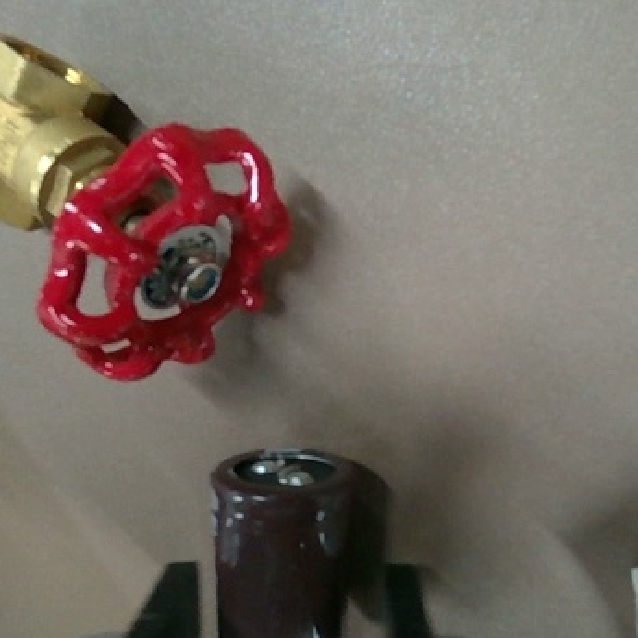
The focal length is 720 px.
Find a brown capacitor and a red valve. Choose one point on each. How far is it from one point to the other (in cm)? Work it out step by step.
Brown capacitor: at (280, 502), depth ≈ 13.6 cm
Red valve: at (185, 256), depth ≈ 12.6 cm
Difference across the image ≈ 4.8 cm
Depth difference = 13.6 - 12.6 = 1.0 cm
Total distance = √(difference across the image² + depth difference²) = √(4.8² + 1.0²) = 4.9 cm
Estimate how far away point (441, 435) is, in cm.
15.3
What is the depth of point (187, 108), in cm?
15.6
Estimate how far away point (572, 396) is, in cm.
14.4
